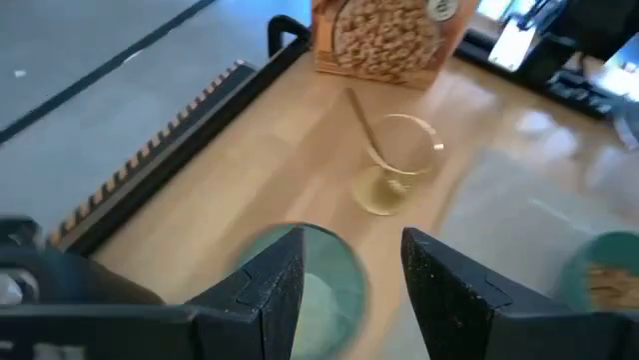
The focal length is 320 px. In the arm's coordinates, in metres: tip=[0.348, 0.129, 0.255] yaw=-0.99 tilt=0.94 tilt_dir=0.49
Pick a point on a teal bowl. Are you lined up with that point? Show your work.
Teal bowl: at (611, 251)
Going straight down, the gripper lands at: (303, 345)
Gap right in the image ≈ 0.354 m
Gap up in the image ≈ 0.095 m
Image right, in the arm's axes = (cos(yaw), sin(yaw)) = (cos(-0.99), sin(-0.99)) = (0.549, -0.836)
Image up, in the arm's axes = (-sin(yaw), cos(yaw)) = (0.836, 0.549)
Move = gap right × image right + gap up × image up = 0.354 × (0.549, -0.836) + 0.095 × (0.836, 0.549) = (0.274, -0.244) m
New position = tip + move = (0.348, 0.129) + (0.274, -0.244) = (0.622, -0.115) m
Distance to move = √(0.274² + (-0.244)²) = 0.367 m
Lined up (within 0.02 m)? 0.367 ≥ 0.02, so no
